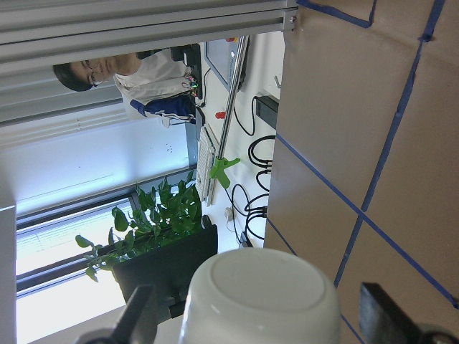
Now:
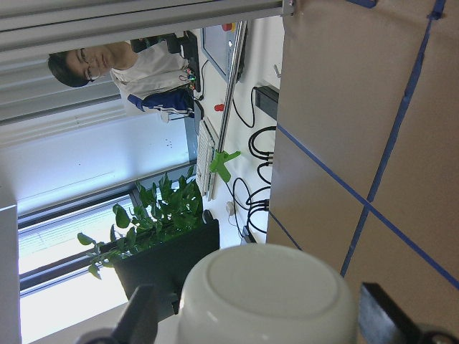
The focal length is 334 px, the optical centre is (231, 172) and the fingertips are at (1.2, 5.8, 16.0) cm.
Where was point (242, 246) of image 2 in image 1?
[240, 250]
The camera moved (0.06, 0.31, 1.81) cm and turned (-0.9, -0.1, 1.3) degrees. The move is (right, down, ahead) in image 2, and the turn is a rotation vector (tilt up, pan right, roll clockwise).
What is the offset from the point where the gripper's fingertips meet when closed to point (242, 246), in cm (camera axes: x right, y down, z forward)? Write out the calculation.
Match in image 1: (240, 250)
Lens distortion: small
Corrected for the turn = (240, 250) rotated by (0.9, 0.1, -1.3) degrees = (242, 244)
Parallax in y = 244 - 246 = -2 px, too small to triangulate
Estimated depth: about 14.0 cm
Right of the camera = (x - centre x) * depth / focal length = (242 - 231) * 14.0 / 334 = 0.5 cm
Down from the camera = (y - centre y) * depth / focal length = (246 - 172) * 14.0 / 334 = 3.1 cm
From the fingertips = (right, down, depth) - fingertips = (0.5, 3.1, 14.0) - (1.2, 5.8, 16.0) = (-0.7, -2.7, -2.0) cm
Between the fingers? no
